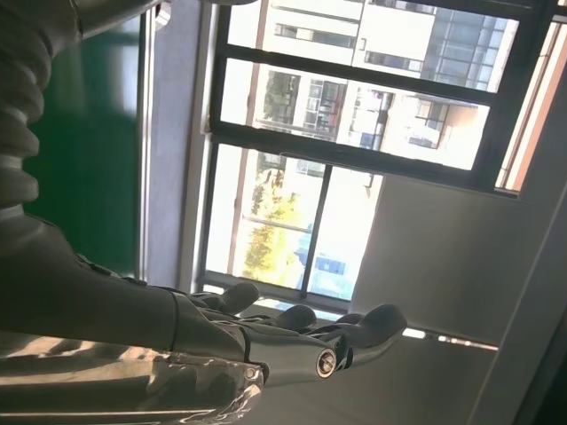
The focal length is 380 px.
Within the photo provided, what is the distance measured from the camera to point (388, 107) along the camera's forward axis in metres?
2.64

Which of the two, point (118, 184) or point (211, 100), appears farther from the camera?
point (211, 100)

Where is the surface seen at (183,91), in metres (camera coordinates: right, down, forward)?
(-0.661, -0.800, 2.569)

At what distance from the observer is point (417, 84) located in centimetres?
254.8

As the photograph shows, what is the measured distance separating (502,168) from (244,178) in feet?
6.05

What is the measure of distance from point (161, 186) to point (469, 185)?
6.648 ft

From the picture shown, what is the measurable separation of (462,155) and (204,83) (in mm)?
1854

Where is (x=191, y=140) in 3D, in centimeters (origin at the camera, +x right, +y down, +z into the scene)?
(-67.2, -52.7, 283.8)

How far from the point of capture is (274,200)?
301.6 centimetres

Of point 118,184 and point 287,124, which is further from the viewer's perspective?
point 287,124

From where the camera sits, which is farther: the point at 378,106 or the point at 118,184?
the point at 378,106

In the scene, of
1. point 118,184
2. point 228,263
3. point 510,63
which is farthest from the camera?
point 228,263

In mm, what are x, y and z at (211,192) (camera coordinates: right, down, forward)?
(-571, -156, 3097)

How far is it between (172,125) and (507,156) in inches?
85.75

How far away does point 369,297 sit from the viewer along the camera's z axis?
278.0cm

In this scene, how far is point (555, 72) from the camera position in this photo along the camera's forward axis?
7.248 feet

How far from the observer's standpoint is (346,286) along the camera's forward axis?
2980 millimetres

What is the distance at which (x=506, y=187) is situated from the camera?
243.1cm

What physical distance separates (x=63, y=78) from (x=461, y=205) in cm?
243.9

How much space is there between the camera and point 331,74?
270.5cm

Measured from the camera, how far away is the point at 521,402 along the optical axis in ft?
7.82

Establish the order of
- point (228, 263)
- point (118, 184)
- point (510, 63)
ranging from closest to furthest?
point (118, 184), point (510, 63), point (228, 263)

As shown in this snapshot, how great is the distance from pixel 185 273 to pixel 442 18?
2.58 metres
